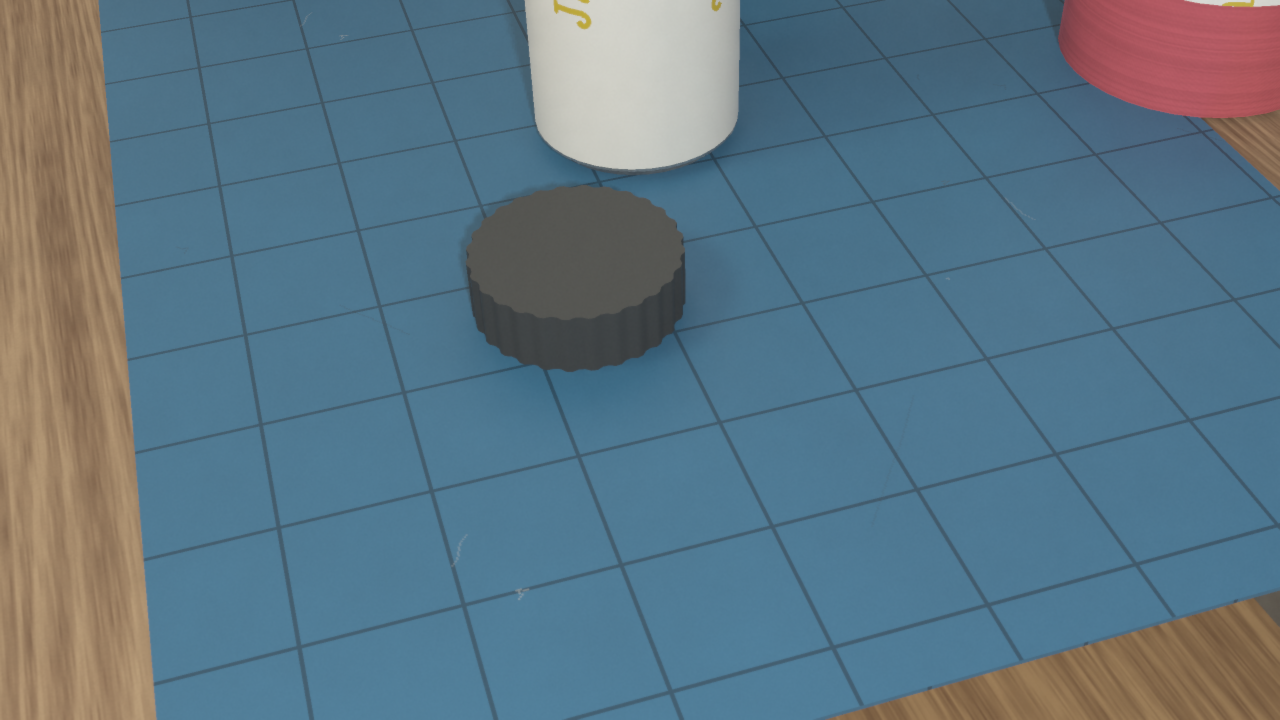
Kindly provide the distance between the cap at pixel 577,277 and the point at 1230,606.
The cap at pixel 577,277 and the point at 1230,606 sit about 101.4 cm from each other.
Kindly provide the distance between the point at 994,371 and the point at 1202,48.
The point at 994,371 and the point at 1202,48 sit about 14.8 cm from each other.
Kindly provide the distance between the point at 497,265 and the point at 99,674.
The point at 497,265 and the point at 99,674 sit about 14.7 cm from each other.
